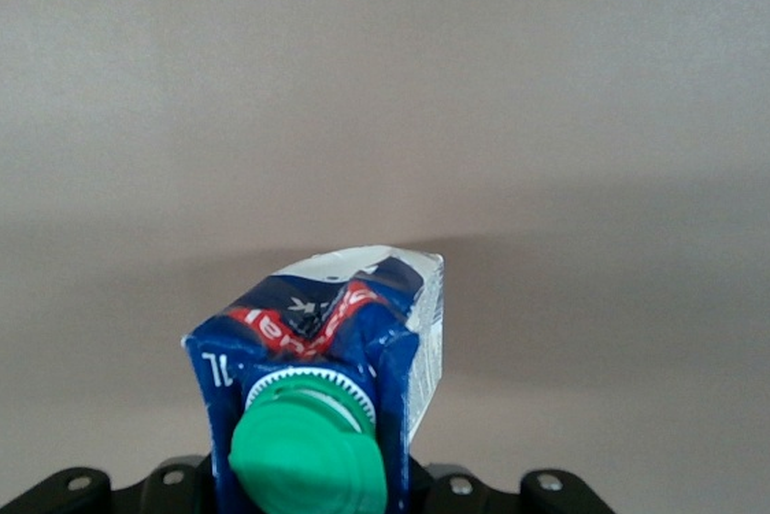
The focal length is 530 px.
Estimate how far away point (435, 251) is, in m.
0.324
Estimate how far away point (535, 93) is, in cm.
29.7
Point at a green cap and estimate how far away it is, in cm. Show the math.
Location: (307, 461)
Edge pixels: (234, 471), (374, 436)
Size in the image = √((374 − 234)² + (471 − 436)²) = 144 px
Physical size ≈ 3.3 cm
Distance = focal length × physical size / size in the image = 530 × 3.3 / 144 = 12.1 cm
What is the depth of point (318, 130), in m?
0.310
